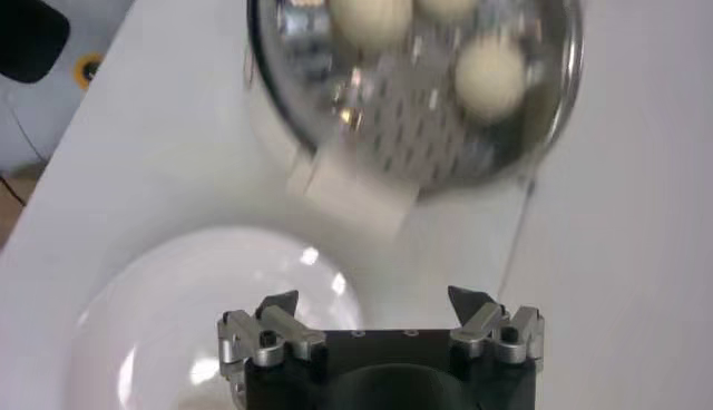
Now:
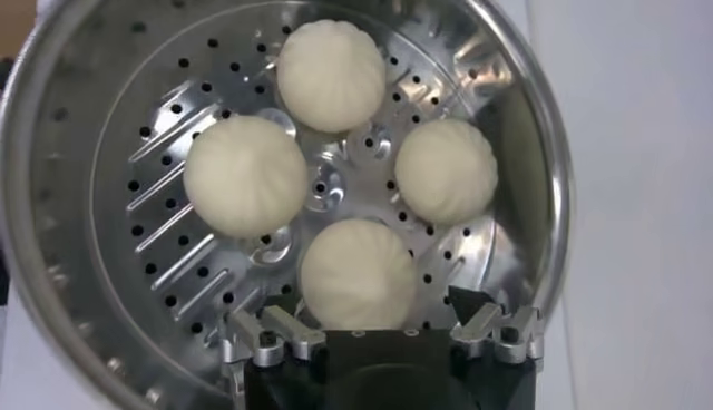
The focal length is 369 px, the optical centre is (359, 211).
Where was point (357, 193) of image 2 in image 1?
[429, 62]
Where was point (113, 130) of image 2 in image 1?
out of view
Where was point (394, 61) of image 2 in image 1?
out of view
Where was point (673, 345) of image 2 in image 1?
[570, 322]
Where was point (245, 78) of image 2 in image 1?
out of view
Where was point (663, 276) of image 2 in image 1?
[584, 272]
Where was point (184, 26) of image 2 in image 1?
out of view
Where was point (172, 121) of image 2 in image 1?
out of view
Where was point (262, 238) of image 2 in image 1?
[359, 53]
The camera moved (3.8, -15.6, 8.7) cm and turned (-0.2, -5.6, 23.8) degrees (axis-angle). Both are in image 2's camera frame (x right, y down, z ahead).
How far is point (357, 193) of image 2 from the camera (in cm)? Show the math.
In image 1: (429, 62)
Lens distortion: small
Corrected for the turn = (429, 62) rotated by (0.2, 5.6, -23.8) degrees = (398, 35)
Parallax in y = 35 − 193 = -158 px
Pixels from centre = 35 − 211 = -176 px
Depth = (focal length × move down − pixels from centre × move ahead) / parallax = (369 × (-15.6) − (-176) × 8.7) / (-158) = (-5756.4 − (-1531.2)) / (-158) = -4225.2 / (-158) = 26.7 cm
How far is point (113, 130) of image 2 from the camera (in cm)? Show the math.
In image 1: out of view, so can't triangulate
Depth ≈ 23.1 cm
